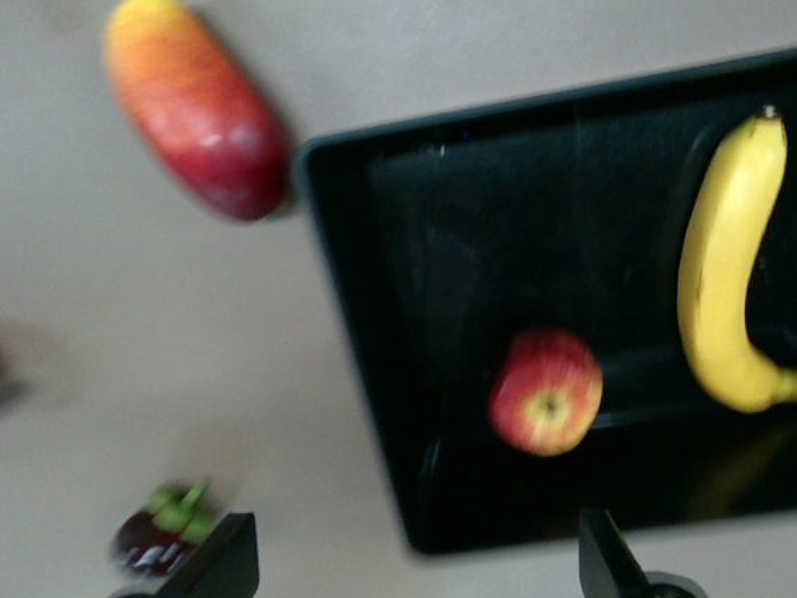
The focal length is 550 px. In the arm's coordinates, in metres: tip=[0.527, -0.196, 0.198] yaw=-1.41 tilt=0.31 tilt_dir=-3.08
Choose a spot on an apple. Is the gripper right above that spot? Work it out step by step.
Apple: at (546, 392)
Spot straight below the gripper: (449, 286)
Gap right in the image ≈ 0.058 m
Gap up in the image ≈ -0.044 m
Image right, in the arm's axes = (cos(yaw), sin(yaw)) = (cos(-1.41), sin(-1.41)) = (0.160, -0.987)
Image up, in the arm's axes = (-sin(yaw), cos(yaw)) = (0.987, 0.160)
Move = gap right * image right + gap up * image up = 0.058 * (0.160, -0.987) + (-0.044) * (0.987, 0.160) = (-0.034, -0.064) m
Target = tip + move = (0.527, -0.196) + (-0.034, -0.064) = (0.493, -0.260) m
Length of the move = sqrt((-0.034)^2 + (-0.064)^2) = 0.072 m
Lined up (within 0.02 m)? 0.072 >= 0.02, so no
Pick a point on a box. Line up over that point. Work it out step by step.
Box: at (354, 254)
Spot straight below the gripper: (449, 286)
Gap right in the image ≈ -0.046 m
Gap up in the image ≈ 0.041 m
Image right, in the arm's axes = (cos(yaw), sin(yaw)) = (cos(-1.41), sin(-1.41)) = (0.160, -0.987)
Image up, in the arm's axes = (-sin(yaw), cos(yaw)) = (0.987, 0.160)
Move = gap right * image right + gap up * image up = -0.046 * (0.160, -0.987) + 0.041 * (0.987, 0.160) = (0.033, 0.052) m
Target = tip + move = (0.527, -0.196) + (0.033, 0.052) = (0.560, -0.144) m
Length of the move = sqrt(0.033^2 + 0.052^2) = 0.062 m
Lined up already (within 0.02 m)? 0.062 >= 0.02, so no
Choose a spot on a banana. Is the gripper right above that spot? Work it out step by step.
Banana: at (727, 268)
Spot straight below the gripper: (449, 286)
Gap right in the image ≈ 0.161 m
Gap up in the image ≈ 0.024 m
Image right, in the arm's axes = (cos(yaw), sin(yaw)) = (cos(-1.41), sin(-1.41)) = (0.160, -0.987)
Image up, in the arm's axes = (-sin(yaw), cos(yaw)) = (0.987, 0.160)
Move = gap right * image right + gap up * image up = 0.161 * (0.160, -0.987) + 0.024 * (0.987, 0.160) = (0.049, -0.155) m
Target = tip + move = (0.527, -0.196) + (0.049, -0.155) = (0.576, -0.351) m
Length of the move = sqrt(0.049^2 + (-0.155)^2) = 0.163 m
Lined up (within 0.02 m)? 0.163 >= 0.02, so no
